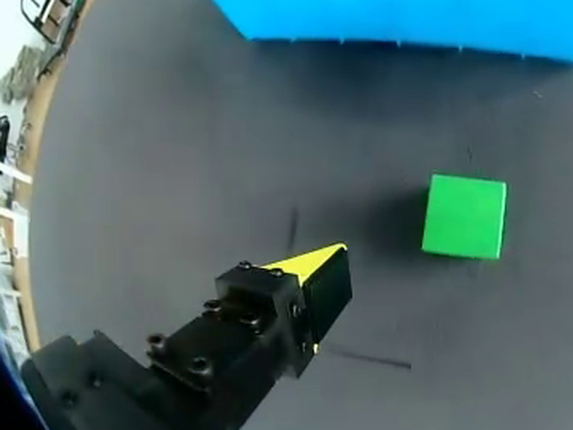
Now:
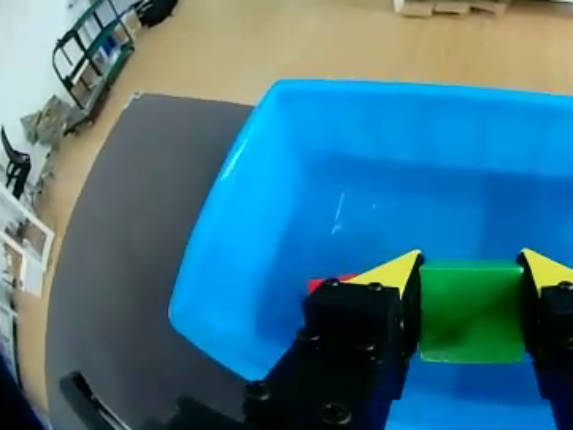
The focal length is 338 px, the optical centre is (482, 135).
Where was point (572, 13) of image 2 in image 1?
out of view
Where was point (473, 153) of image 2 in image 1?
out of view
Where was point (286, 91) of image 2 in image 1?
out of view
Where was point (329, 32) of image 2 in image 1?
out of view
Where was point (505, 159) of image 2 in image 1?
out of view
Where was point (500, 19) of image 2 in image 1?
out of view
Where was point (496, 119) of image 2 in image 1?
out of view
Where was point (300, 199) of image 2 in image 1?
out of view
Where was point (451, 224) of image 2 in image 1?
out of view
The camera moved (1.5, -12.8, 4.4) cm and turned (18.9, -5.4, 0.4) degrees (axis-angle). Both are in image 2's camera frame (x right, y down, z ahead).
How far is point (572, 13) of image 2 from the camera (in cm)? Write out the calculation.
Match in image 1: out of view, so can't triangulate
Depth by eye: about 159.9 cm
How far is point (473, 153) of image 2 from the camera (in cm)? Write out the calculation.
Match in image 1: out of view, so can't triangulate
Depth by eye: about 21.1 cm
